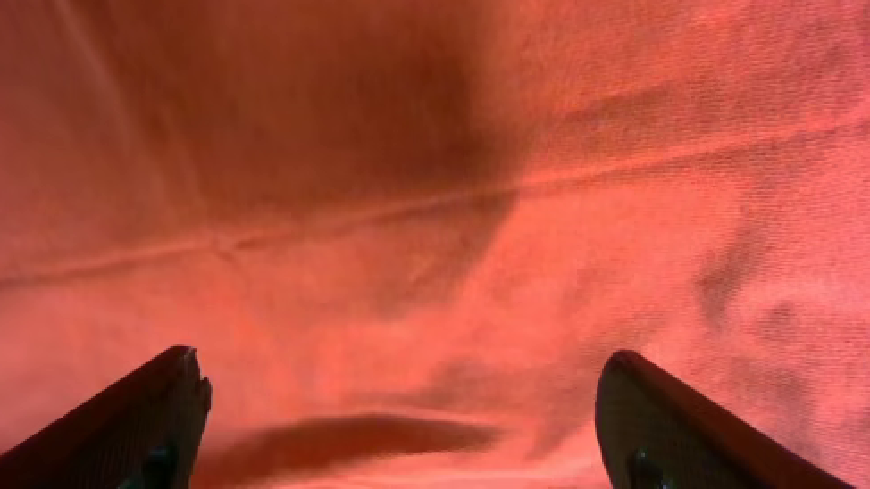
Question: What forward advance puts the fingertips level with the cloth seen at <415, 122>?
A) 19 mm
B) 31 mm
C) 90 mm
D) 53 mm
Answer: D) 53 mm

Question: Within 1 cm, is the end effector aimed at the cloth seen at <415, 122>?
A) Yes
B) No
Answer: B) No

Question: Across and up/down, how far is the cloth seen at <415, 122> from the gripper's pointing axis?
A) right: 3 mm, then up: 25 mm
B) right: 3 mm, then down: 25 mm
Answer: A) right: 3 mm, then up: 25 mm

